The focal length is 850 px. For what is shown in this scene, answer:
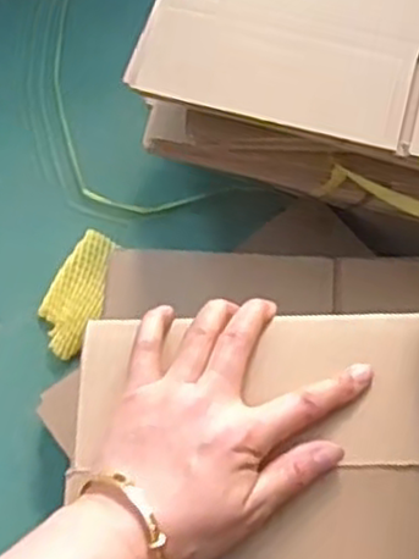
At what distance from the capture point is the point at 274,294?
71.3 centimetres

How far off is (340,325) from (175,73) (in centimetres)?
22.8

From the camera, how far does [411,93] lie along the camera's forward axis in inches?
22.38

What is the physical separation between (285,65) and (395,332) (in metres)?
0.225

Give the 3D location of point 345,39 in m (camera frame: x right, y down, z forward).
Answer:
(0.097, -0.171, 0.585)

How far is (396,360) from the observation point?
17.86 inches

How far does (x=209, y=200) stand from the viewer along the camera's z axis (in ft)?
2.900

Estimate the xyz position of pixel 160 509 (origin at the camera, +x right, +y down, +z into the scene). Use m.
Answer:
(-0.022, 0.102, 0.405)

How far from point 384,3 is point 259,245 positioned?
33.7cm

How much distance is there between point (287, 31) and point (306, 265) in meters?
0.205

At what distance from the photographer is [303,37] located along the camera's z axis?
0.589 m

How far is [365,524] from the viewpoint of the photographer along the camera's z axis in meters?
0.432

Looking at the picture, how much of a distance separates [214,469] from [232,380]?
4.9 centimetres

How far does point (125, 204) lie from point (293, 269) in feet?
0.902

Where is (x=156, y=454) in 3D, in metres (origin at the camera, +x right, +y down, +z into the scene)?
(-0.024, 0.080, 0.414)

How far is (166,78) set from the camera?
580 millimetres

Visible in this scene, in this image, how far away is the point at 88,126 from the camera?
0.935m

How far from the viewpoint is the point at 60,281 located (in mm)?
888
